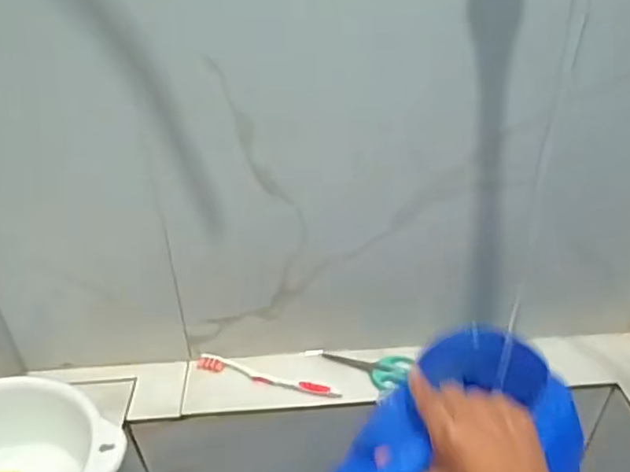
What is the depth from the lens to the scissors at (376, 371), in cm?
70.2
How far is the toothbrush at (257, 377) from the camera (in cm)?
67.6
